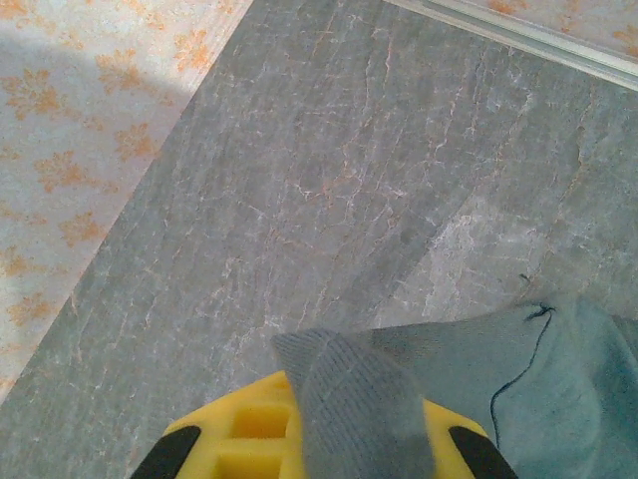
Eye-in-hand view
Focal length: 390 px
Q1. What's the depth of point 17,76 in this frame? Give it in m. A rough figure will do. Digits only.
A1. 0.39

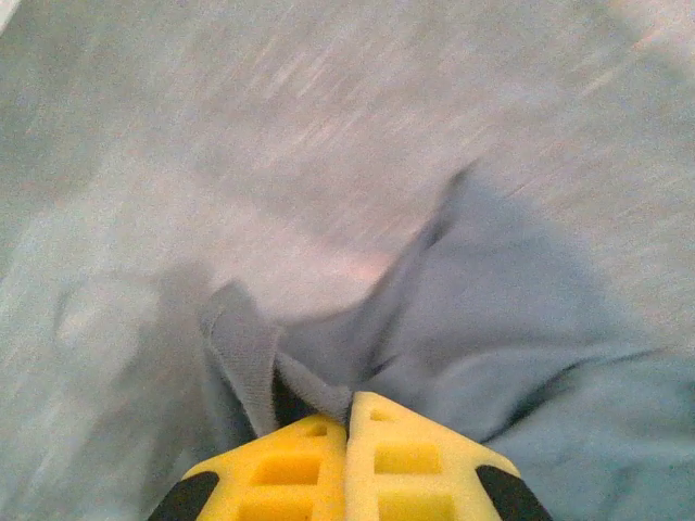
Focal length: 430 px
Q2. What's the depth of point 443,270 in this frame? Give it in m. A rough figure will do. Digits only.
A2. 0.29

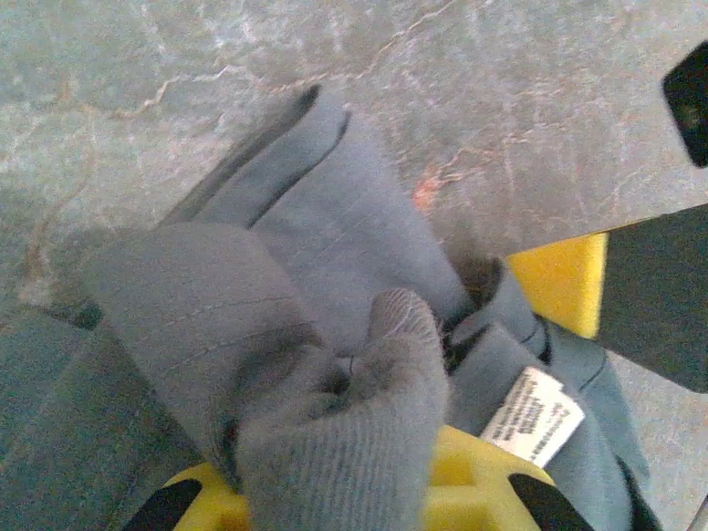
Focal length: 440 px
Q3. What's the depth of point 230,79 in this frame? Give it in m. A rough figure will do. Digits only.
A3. 0.11

